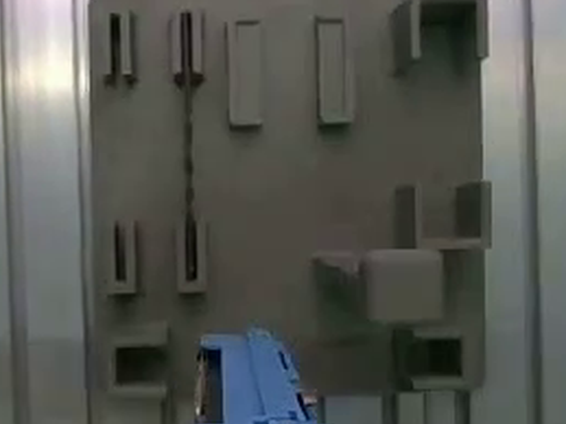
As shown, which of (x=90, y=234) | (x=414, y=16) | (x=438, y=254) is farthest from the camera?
(x=90, y=234)

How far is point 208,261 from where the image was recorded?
46.1 cm

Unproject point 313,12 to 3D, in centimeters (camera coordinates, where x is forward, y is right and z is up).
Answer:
(46.3, 1.6, 10.5)

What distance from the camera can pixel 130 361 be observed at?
1.415ft

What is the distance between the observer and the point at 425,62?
0.470m

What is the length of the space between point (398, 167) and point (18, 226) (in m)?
0.206

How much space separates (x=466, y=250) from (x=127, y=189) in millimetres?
184

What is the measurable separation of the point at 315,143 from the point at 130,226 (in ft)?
0.354

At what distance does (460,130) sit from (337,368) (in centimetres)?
14.3

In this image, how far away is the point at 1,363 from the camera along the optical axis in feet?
1.499

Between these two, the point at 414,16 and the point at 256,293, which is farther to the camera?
the point at 256,293

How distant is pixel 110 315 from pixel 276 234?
0.098 meters

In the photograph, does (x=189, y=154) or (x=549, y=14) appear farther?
(x=549, y=14)

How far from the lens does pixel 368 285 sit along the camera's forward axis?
0.330 meters

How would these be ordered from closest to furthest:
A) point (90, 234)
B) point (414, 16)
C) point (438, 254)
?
point (438, 254) < point (414, 16) < point (90, 234)

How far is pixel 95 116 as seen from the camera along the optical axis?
1.493 feet

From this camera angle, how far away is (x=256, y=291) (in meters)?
0.464

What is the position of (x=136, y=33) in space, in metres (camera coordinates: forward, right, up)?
(0.456, -0.078, 0.094)

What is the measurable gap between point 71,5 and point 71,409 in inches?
8.60

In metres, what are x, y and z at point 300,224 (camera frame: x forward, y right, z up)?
(0.465, 0.009, -0.006)

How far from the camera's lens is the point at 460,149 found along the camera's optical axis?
0.475 metres

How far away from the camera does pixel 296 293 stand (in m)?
0.466

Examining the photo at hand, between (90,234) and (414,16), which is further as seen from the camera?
(90,234)
